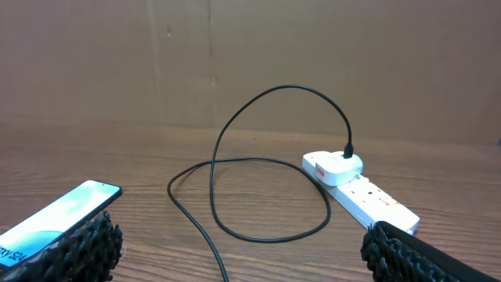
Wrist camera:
the phone depth along approach from the gripper tips (centimeters) = 19.7
end effector lateral offset to the phone (centimeters; positive means left) = 25.8
